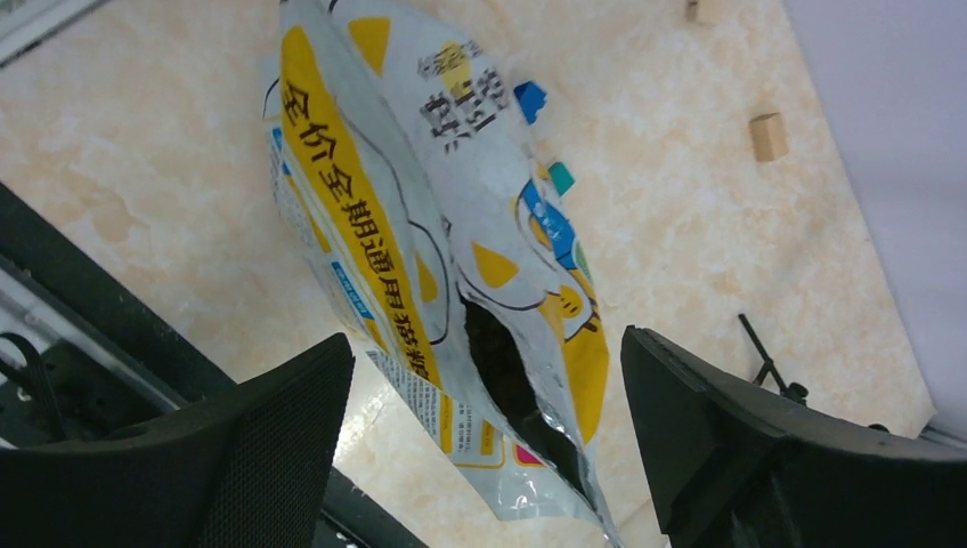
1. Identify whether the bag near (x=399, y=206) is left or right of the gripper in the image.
left
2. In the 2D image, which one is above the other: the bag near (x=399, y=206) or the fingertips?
the bag near (x=399, y=206)
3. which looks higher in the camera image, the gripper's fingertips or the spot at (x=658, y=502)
the gripper's fingertips
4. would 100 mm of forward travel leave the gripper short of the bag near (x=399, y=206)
no
